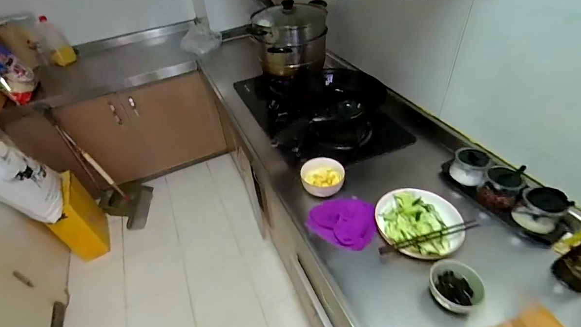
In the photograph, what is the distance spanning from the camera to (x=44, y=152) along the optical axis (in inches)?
63.72

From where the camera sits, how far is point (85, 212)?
167.9 centimetres

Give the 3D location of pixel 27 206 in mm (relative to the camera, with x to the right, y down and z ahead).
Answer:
(-1163, 188, 1304)

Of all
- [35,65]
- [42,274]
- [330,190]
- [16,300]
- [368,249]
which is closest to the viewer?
[368,249]

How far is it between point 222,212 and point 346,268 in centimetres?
121.7

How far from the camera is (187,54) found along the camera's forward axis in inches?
65.61

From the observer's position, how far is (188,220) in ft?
5.916

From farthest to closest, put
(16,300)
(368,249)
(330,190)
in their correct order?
(16,300), (330,190), (368,249)

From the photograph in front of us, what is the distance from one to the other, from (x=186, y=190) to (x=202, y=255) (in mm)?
464

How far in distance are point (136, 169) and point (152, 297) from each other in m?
0.842

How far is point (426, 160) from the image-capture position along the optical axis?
972 mm

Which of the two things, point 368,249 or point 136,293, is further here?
point 136,293

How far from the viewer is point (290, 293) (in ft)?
4.785

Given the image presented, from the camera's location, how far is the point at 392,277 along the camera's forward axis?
0.683 meters

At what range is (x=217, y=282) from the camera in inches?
60.57

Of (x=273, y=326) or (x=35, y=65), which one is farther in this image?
(x=35, y=65)

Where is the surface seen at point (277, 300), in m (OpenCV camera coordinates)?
(-0.066, 0.655, 1.456)

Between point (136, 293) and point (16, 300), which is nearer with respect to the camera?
point (16, 300)

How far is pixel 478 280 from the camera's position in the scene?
23.99 inches

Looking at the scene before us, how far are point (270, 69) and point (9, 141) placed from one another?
53.82 inches

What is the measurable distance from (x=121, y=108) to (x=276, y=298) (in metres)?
1.350

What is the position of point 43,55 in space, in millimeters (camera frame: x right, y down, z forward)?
(-1473, -641, 1748)

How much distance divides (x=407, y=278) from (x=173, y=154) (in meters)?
1.808
